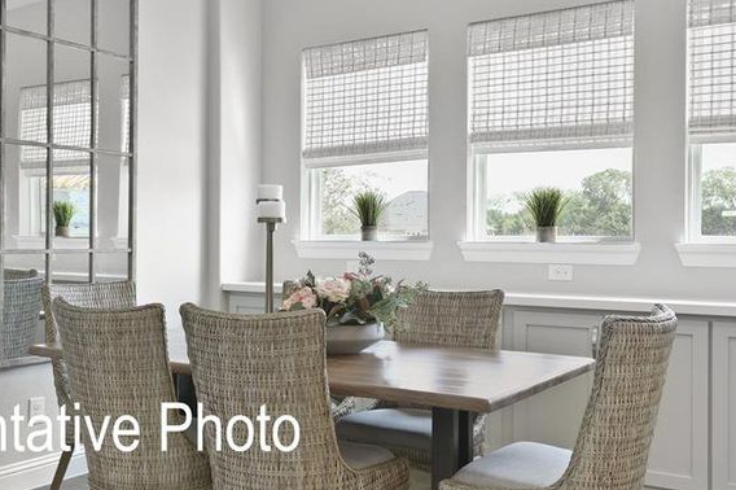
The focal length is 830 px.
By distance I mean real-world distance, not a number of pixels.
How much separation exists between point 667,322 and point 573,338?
5.22 feet

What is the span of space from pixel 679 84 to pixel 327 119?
84.1 inches

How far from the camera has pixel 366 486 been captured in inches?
97.8

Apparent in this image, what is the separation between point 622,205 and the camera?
169 inches

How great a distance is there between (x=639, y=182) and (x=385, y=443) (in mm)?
1956

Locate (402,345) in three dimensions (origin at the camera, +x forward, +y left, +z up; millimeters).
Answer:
(3494, -144, -423)

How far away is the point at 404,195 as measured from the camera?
16.4 feet

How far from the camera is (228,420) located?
7.88ft

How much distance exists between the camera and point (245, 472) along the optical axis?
2424 mm

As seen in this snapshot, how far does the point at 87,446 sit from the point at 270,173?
2928 mm

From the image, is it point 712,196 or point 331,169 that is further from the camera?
point 331,169

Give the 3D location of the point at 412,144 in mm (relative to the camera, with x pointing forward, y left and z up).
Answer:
(4918, -264, 596)

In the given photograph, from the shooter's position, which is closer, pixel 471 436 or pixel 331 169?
pixel 471 436

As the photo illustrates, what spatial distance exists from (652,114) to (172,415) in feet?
9.14

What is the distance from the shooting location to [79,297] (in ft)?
11.9

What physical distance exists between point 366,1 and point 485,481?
11.4ft

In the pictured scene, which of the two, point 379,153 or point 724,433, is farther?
point 379,153

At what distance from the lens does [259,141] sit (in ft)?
18.0

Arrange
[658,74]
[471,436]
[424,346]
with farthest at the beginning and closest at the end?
[658,74] → [424,346] → [471,436]

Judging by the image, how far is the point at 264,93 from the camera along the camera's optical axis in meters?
5.49

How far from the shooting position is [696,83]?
4065 mm

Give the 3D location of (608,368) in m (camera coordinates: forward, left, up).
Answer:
(2.19, -0.63, -0.33)

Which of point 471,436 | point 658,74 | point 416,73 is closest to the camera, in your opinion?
point 471,436
